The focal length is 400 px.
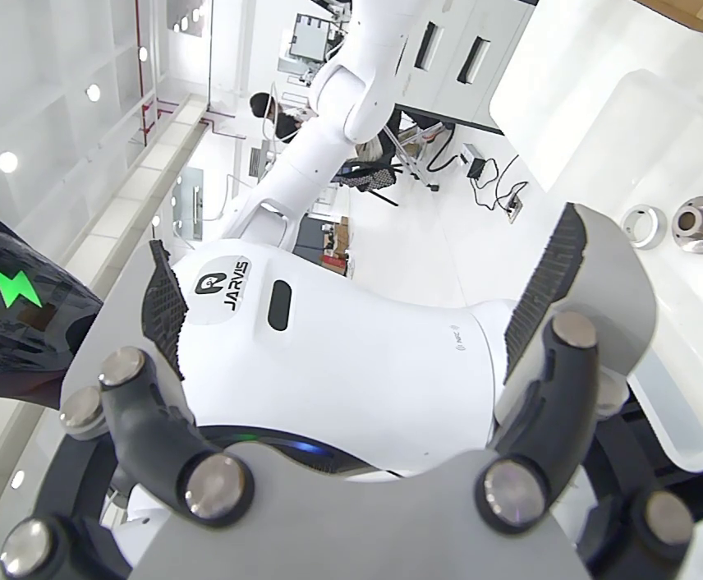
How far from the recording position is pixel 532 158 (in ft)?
2.113

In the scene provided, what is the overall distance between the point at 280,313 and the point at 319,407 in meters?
0.103

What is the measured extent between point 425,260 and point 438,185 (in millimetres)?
582

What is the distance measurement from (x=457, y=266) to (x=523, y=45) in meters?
1.836

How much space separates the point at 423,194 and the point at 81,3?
4021 mm

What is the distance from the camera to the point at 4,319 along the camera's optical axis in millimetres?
425

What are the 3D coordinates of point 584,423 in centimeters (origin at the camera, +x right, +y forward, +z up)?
(3.8, 6.6, -2.2)

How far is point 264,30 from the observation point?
4810mm

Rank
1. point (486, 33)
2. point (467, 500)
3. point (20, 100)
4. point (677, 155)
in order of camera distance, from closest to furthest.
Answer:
1. point (467, 500)
2. point (677, 155)
3. point (486, 33)
4. point (20, 100)

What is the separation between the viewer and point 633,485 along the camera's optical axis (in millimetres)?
73

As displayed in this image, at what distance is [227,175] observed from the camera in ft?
18.288

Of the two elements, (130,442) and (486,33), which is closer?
(130,442)

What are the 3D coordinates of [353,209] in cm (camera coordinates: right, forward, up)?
(-4.0, 498.0, 103.2)

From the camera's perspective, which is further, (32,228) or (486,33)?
(32,228)

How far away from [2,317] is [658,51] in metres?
0.795

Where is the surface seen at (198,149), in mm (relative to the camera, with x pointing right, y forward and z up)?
(-2312, 5615, 2040)

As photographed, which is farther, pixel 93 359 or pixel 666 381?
pixel 666 381

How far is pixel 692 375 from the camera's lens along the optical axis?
1.173 feet

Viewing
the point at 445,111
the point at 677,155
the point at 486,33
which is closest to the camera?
the point at 677,155

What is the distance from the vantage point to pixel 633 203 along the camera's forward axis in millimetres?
433

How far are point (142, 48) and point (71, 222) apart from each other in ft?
7.934

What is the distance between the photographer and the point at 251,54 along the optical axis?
506.0cm

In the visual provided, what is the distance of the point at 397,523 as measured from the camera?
2.40 inches
